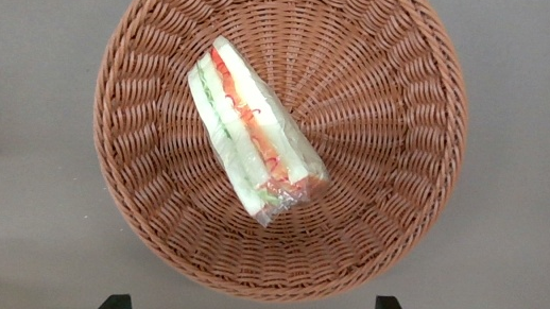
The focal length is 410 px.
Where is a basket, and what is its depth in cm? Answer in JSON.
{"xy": [351, 48], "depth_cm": 34.3}
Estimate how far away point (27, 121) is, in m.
0.38
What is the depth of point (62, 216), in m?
0.40
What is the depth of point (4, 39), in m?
0.36
